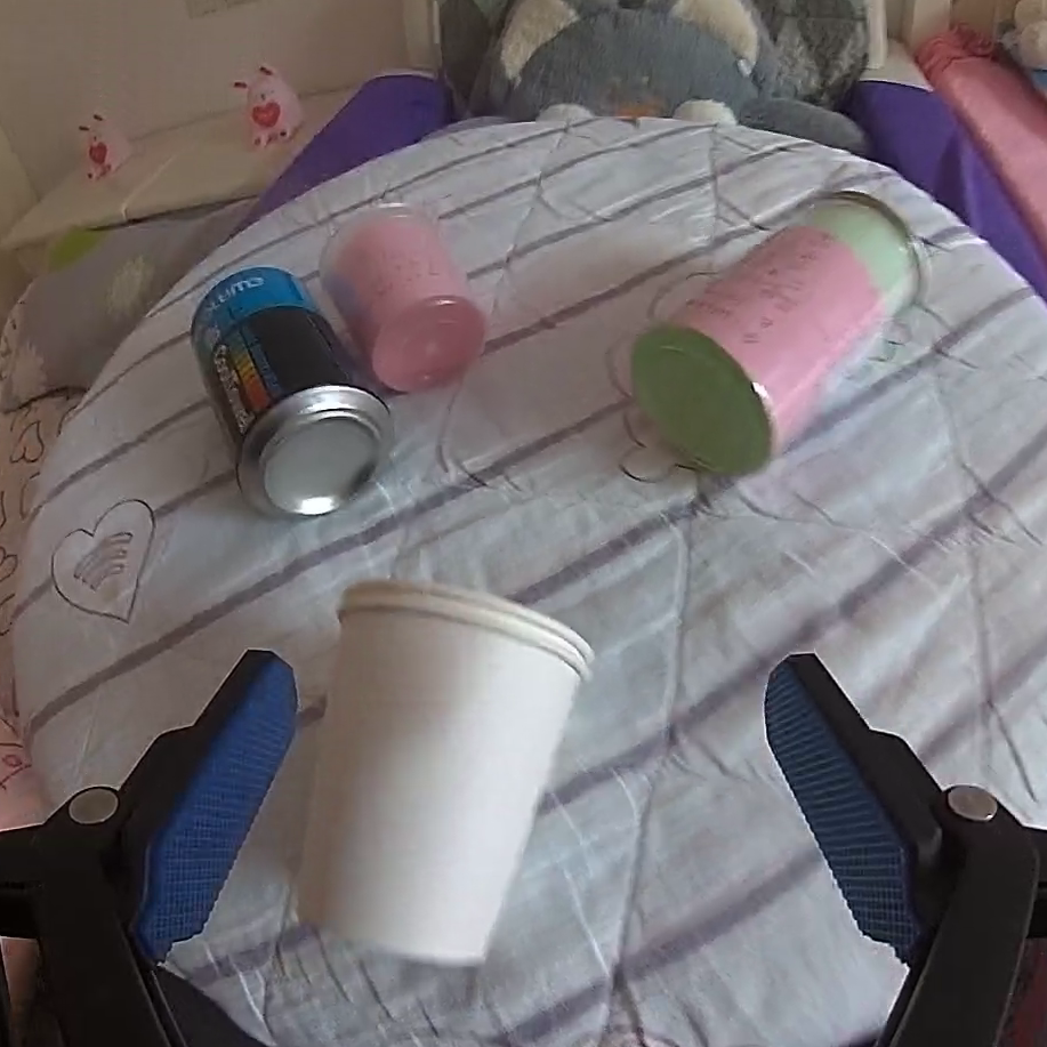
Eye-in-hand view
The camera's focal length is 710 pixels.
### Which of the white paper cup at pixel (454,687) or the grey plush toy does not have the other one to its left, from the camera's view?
the white paper cup

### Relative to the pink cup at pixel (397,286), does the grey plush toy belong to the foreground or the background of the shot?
the background

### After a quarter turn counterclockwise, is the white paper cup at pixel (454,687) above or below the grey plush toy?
below

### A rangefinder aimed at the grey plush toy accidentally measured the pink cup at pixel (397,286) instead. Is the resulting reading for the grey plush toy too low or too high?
too low

